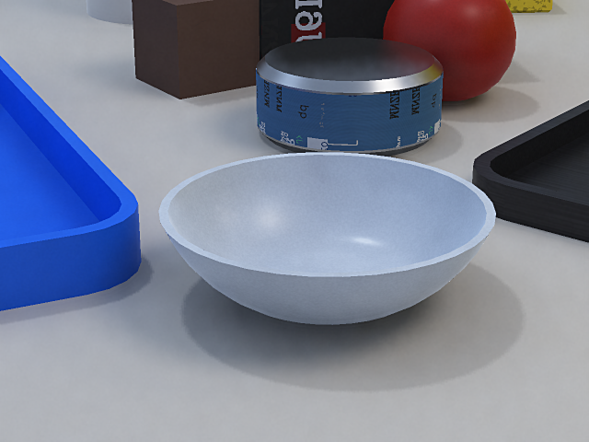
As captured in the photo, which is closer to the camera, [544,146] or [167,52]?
[544,146]

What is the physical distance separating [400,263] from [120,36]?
37.1cm

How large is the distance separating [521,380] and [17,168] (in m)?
0.254

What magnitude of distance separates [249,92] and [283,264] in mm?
225

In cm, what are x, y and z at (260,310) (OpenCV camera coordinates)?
(-1.0, 2.8, 39.3)

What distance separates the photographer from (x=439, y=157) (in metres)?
0.553

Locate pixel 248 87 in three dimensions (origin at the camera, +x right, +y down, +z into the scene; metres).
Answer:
(-0.024, -0.070, 0.656)

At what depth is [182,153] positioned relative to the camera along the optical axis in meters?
0.559

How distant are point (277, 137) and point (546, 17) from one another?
309 millimetres

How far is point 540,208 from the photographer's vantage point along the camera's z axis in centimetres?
47.3

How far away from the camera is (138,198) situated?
0.507m

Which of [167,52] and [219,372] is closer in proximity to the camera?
[219,372]

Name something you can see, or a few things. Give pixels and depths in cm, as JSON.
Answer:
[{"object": "can", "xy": [349, 96], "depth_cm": 53.6}]

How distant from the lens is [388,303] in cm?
38.1

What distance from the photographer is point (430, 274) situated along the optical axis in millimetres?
377

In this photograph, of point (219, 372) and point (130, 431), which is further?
point (219, 372)

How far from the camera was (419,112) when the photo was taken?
55.2cm

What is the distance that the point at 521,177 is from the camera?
1.708 feet
